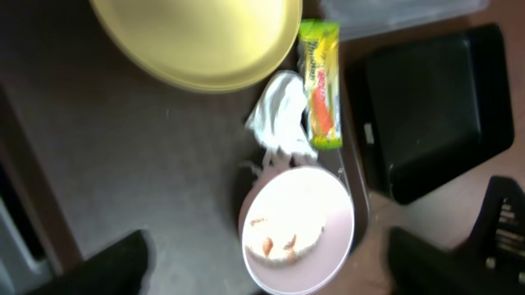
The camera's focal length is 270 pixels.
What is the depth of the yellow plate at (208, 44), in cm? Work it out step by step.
True size: about 15.3 cm
Opposite edges: (119, 45), (291, 45)
Apparent size = 291 - 119 = 172 px
Depth = focal length * true size / apparent size = 270 * 15.3 / 172 = 24.0 cm
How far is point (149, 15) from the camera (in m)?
0.228
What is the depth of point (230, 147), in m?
0.262
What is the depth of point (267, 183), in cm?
23.2
